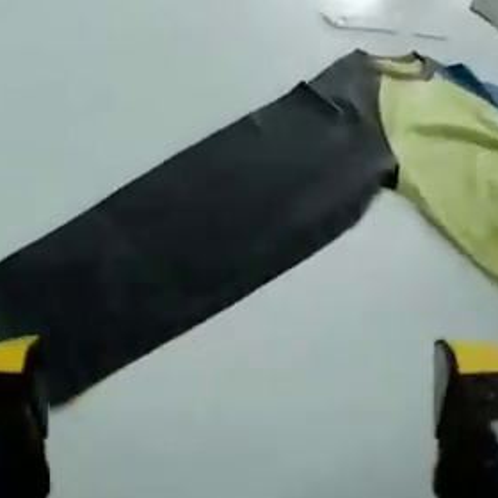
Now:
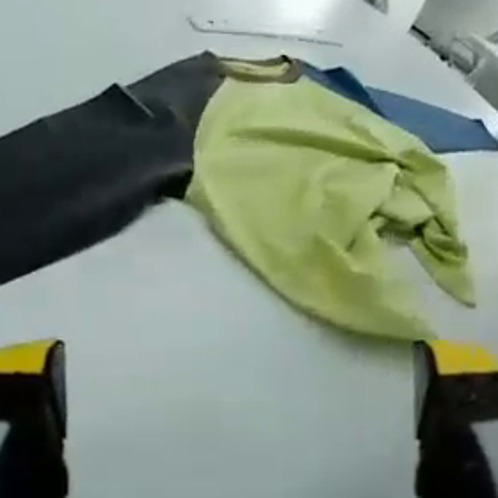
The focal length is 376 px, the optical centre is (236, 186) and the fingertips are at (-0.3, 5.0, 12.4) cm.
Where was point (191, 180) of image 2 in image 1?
[399, 172]
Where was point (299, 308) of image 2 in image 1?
[495, 278]
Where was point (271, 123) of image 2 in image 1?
[431, 119]
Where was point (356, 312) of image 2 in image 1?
out of view
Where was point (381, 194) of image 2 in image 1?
out of view
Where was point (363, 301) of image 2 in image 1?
out of view
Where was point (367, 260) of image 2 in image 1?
out of view
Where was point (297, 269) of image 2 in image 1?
[485, 246]
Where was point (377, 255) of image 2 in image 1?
out of view
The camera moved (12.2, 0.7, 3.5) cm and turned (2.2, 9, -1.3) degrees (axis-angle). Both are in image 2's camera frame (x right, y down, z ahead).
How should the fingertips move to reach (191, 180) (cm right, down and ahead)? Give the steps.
Match in image 1: (399, 172)
Lens distortion: too large to triangulate
Depth ≈ 27.7 cm
Right of the camera = (x − centre x) × depth / focal length = (191 − 236) × 27.7 / 376 = -3.3 cm
Down from the camera = (y − centre y) × depth / focal length = (180 − 186) × 27.7 / 376 = -0.4 cm
From the fingertips = (right, down, depth) − fingertips = (-3.3, -0.4, 27.7) − (-0.3, 5.0, 12.4) = (-3.0, -5.4, 15.3) cm
Is that point where the fingertips would close? no
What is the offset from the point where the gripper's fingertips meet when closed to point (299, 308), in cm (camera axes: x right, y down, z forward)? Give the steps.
Match in image 1: (495, 278)
Lens distortion: too large to triangulate
Depth ≈ 23.7 cm
Right of the camera ≈ 4.2 cm
Down from the camera ≈ 8.1 cm
From the fingertips = (right, down, depth) − fingertips = (4.2, 8.1, 23.7) − (-0.3, 5.0, 12.4) = (4.5, 3.1, 11.3) cm
Is that point where the fingertips would close? no
